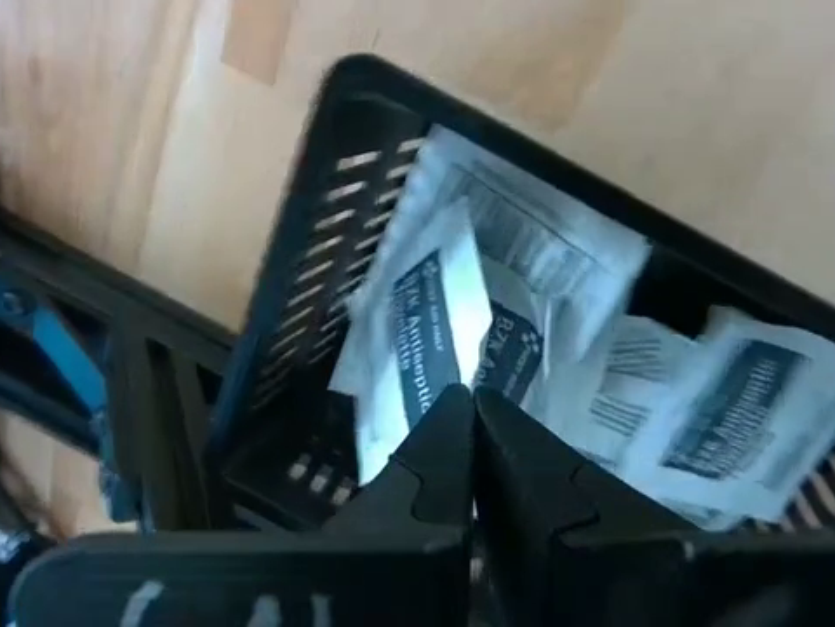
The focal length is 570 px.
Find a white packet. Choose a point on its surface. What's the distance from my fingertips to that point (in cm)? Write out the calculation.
Where the fingertips would meet: pixel (476, 417), depth ≈ 11.0 cm
White packet: pixel (726, 451), depth ≈ 14.5 cm
Forward = object depth − fingertip depth = 14.5 − 11.0 = 3.5 cm
Right of the fingertips ≈ 6.8 cm
Down from the fingertips ≈ 1.6 cm
Distance = √(forward² + right² + down²) = √(3.5² + 6.8² + 1.6²) = 7.8 cm
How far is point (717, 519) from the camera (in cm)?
15.1
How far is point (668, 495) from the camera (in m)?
0.151
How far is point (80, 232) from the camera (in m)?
0.189
